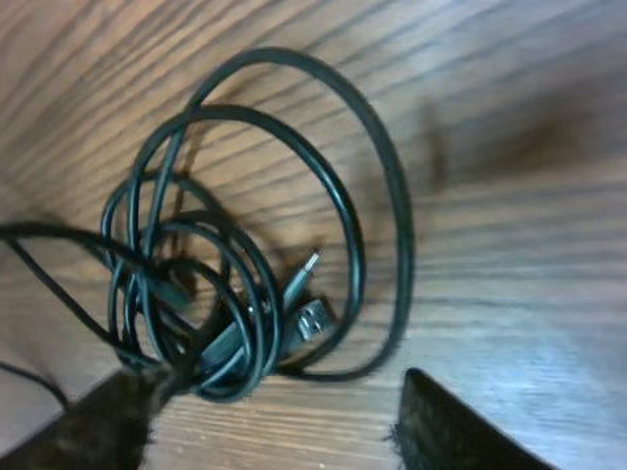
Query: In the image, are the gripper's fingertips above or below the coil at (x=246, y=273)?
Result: In the image, the gripper's fingertips are below the coil at (x=246, y=273).
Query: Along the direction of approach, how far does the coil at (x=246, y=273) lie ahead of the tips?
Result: Around 0.072 metres forward.
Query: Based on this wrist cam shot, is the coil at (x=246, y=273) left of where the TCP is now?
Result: Yes
